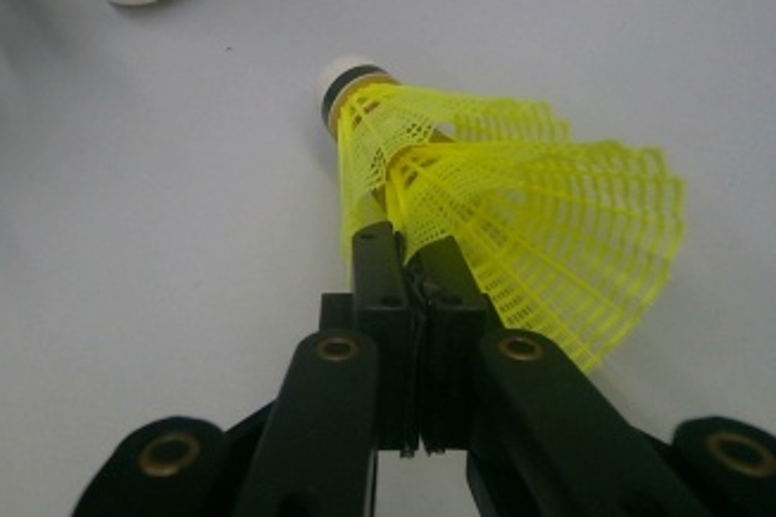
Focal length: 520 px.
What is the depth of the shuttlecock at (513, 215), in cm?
14.4
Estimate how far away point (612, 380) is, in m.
0.14
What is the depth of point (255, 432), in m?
0.07
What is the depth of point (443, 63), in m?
0.19
